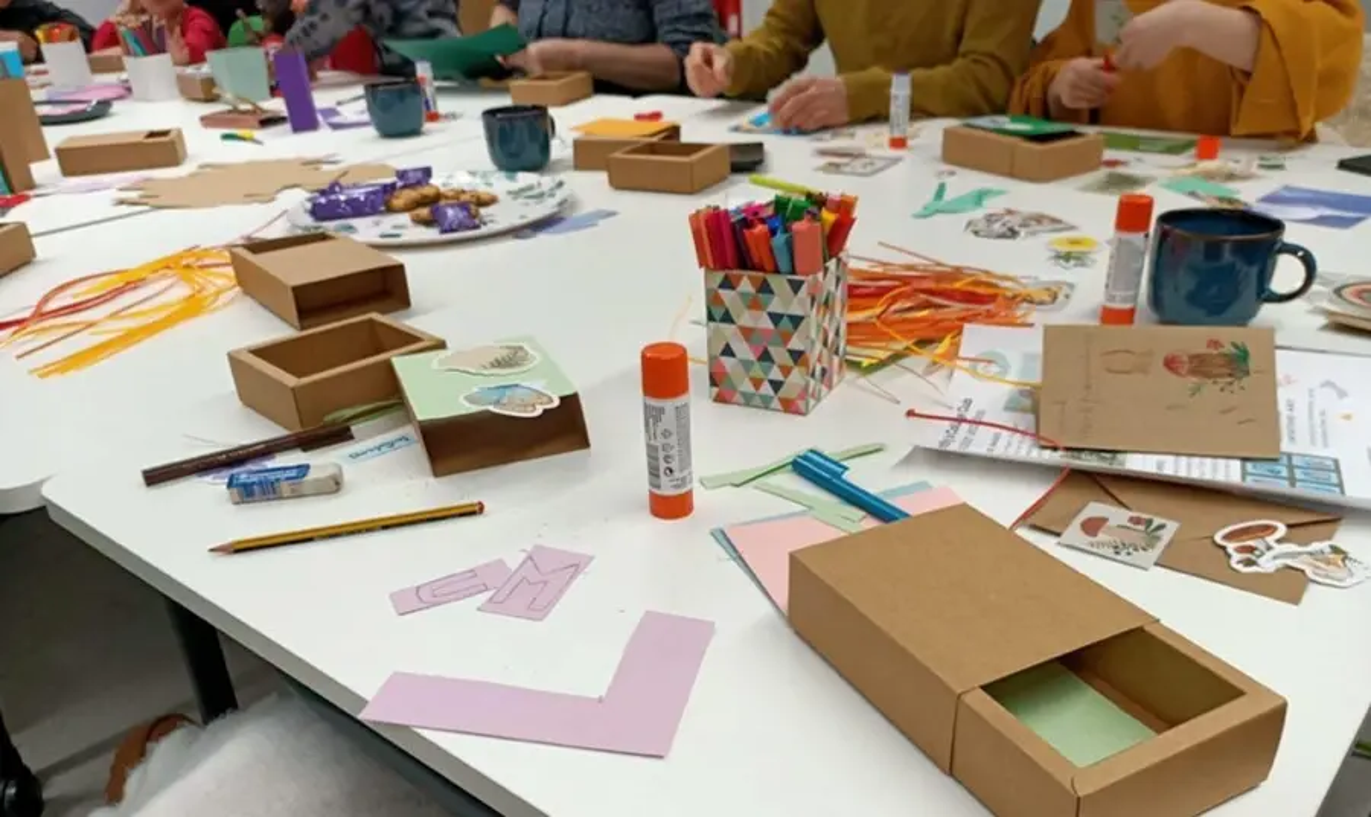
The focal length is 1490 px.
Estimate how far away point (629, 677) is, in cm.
56.5
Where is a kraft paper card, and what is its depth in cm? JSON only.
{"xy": [1193, 526], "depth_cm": 63.1}
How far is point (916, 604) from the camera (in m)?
0.546
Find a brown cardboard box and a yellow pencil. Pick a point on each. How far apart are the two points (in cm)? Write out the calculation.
Brown cardboard box: at (325, 369), depth ≈ 81.1 cm
Yellow pencil: at (354, 526), depth ≈ 66.1 cm
Offset in the image plane ≈ 8.8 cm
Depth offset = 81.1 - 66.1 = 15.0 cm
Straight-line distance = √(offset in the image plane² + depth offset²) = √(8.8² + 15.0²) = 17.4 cm
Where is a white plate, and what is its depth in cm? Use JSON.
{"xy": [494, 217], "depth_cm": 109.4}
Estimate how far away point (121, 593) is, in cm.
148.0
